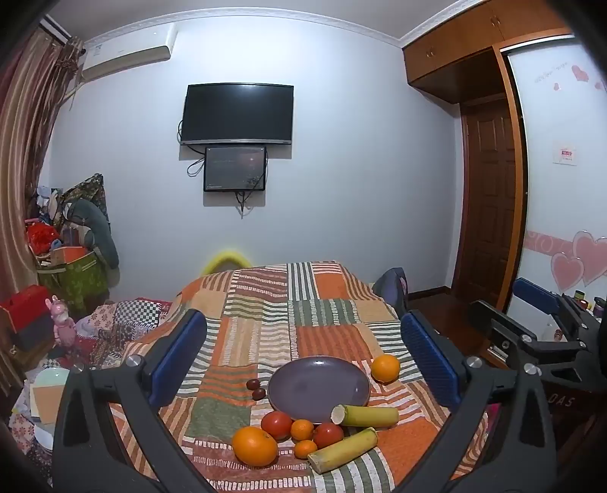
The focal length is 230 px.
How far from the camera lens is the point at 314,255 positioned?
1679mm

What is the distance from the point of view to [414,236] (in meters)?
1.894

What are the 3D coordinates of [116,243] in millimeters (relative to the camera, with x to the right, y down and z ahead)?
(-1335, -7, 1264)

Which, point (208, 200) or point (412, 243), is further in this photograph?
point (412, 243)

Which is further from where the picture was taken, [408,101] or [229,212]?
[408,101]

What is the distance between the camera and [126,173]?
119.8cm

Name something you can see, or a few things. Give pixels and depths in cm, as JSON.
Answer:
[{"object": "purple plate", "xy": [318, 389], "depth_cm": 39.1}, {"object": "patchwork-covered counter", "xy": [265, 334], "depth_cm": 58.2}]

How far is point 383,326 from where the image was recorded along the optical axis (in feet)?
2.017

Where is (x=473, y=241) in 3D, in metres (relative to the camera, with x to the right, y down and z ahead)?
(1.597, -0.035, 1.788)

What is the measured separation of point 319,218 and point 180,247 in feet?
3.230

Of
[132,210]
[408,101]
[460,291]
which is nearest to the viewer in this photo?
[132,210]

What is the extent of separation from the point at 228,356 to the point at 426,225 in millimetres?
1967

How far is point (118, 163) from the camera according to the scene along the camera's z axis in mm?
1160

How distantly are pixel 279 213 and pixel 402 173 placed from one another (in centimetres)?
105.3

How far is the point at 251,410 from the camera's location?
1.077 feet

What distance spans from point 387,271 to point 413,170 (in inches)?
35.08

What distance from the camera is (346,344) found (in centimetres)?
53.6

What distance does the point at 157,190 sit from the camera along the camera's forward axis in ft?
4.247
